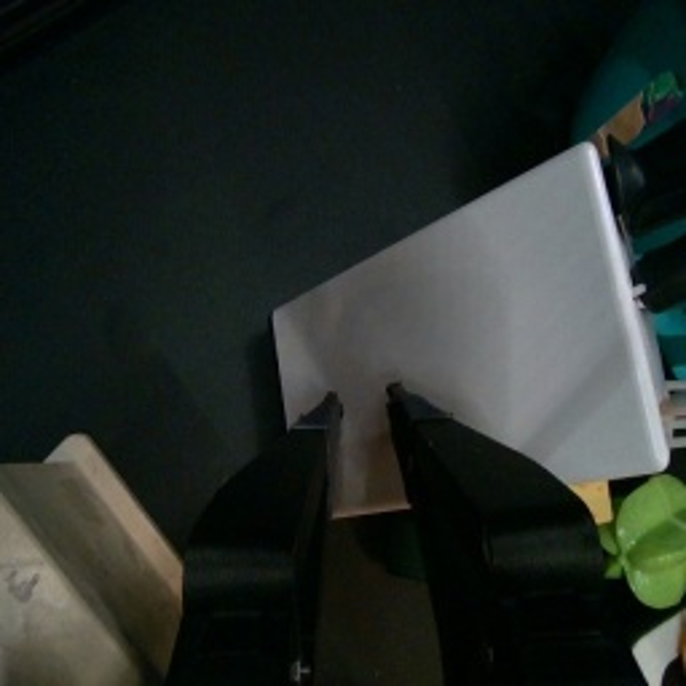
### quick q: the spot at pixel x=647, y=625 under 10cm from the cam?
No

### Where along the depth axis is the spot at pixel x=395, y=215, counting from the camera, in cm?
21.4cm

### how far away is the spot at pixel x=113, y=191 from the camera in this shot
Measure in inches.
6.8in

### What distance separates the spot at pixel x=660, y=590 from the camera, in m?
0.213m

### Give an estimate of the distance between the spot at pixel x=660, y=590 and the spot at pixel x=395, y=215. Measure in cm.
19.8cm

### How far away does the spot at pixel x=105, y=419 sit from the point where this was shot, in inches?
6.5in

